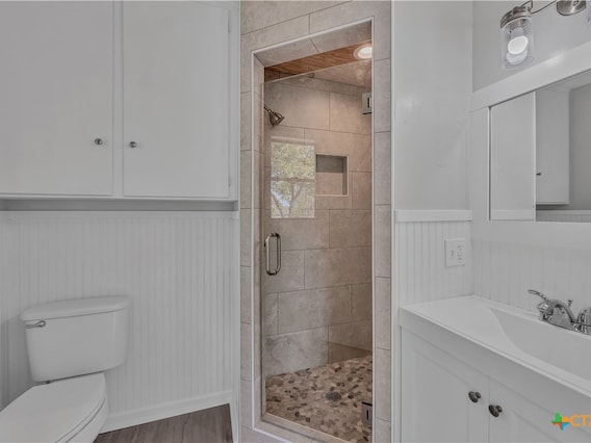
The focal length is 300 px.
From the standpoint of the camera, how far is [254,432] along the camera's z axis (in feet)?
5.27

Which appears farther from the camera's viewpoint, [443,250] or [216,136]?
[216,136]

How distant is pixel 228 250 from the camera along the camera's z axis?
1.97 m

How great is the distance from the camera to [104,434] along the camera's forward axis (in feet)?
5.65

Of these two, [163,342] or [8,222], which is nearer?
[8,222]

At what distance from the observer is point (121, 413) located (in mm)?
1785

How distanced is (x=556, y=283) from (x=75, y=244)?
7.38 feet

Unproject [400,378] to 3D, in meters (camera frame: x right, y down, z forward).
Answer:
(0.45, 0.67, 1.29)

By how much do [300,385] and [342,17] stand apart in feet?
6.95

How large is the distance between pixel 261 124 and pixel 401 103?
2.45 feet

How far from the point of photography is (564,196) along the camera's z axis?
1086 mm

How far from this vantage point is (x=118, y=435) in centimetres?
172

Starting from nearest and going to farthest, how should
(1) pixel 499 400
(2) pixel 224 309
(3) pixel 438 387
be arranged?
1. (1) pixel 499 400
2. (3) pixel 438 387
3. (2) pixel 224 309

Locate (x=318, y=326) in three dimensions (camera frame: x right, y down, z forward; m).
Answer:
(0.17, 0.74, 2.15)

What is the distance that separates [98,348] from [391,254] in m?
1.54

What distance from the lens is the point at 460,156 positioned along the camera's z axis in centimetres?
144

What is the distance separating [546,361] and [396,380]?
0.55m

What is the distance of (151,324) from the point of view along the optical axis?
1.85 metres

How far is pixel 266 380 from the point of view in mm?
1872

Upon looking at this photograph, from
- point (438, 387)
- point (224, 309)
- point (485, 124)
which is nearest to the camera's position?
point (438, 387)

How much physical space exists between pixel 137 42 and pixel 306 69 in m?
0.94

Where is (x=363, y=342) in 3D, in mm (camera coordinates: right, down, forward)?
(438, 774, 1926)

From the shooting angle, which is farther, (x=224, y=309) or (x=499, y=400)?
(x=224, y=309)
